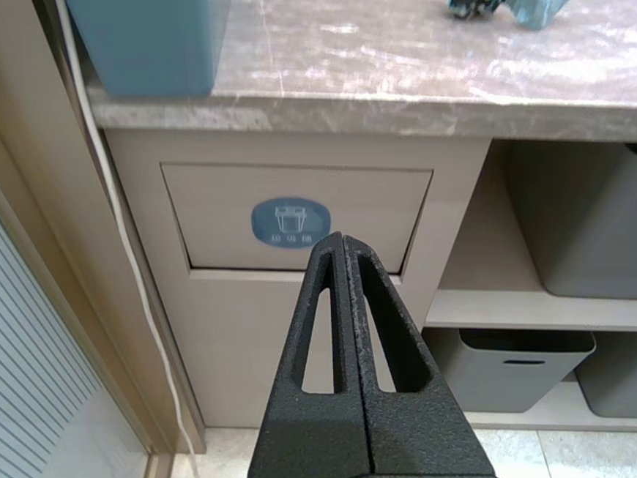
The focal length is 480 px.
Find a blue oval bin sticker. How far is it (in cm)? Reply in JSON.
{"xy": [289, 218], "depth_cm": 59.7}
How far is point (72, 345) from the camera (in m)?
0.613
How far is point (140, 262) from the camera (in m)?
0.622
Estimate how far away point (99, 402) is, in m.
0.706
